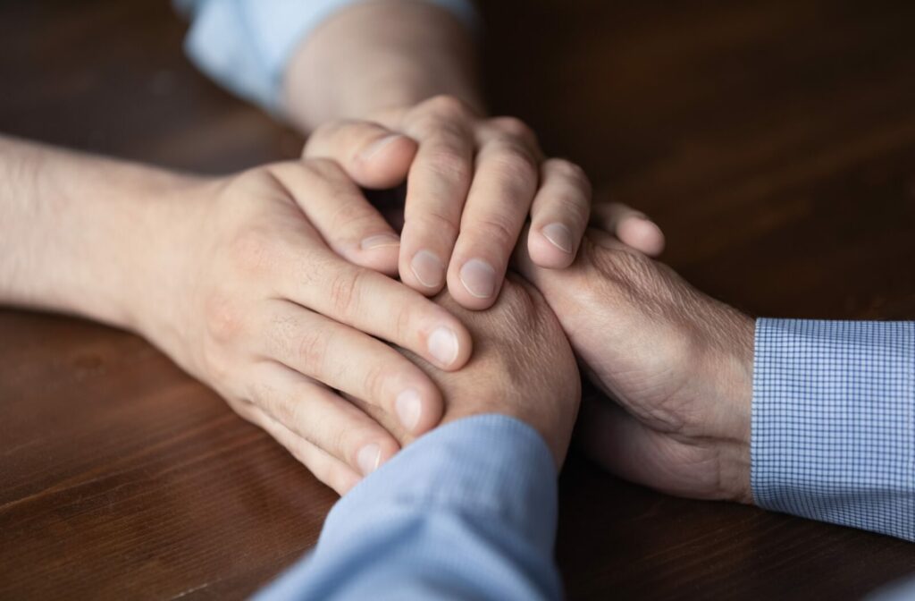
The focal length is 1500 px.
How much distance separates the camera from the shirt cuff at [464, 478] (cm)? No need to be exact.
about 59cm
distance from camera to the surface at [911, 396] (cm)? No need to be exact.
about 65cm
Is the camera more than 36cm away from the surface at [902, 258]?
yes
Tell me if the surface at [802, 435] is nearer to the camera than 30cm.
no
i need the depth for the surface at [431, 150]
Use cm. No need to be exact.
about 74cm
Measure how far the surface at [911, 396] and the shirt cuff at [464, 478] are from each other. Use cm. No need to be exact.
about 21cm
